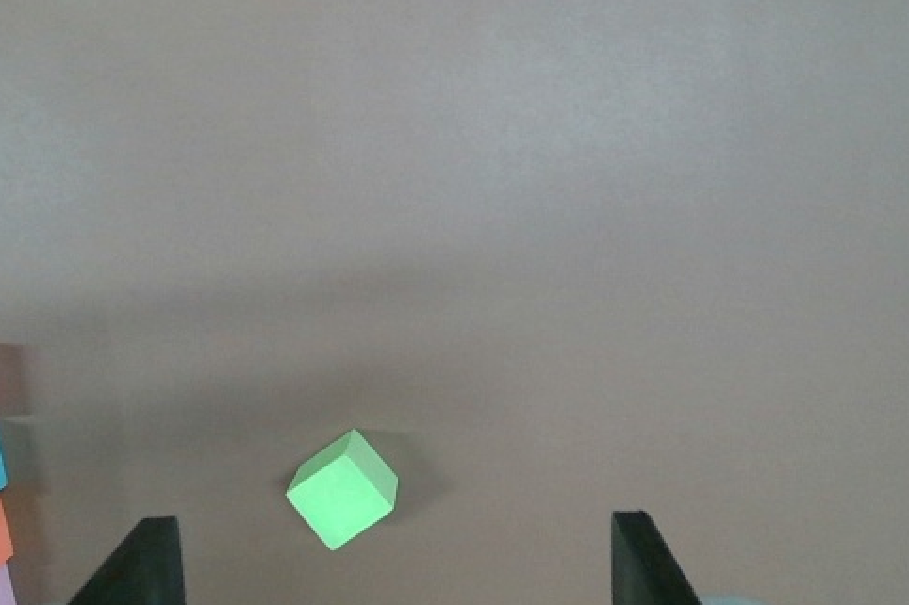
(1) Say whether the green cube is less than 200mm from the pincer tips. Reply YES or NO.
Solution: NO
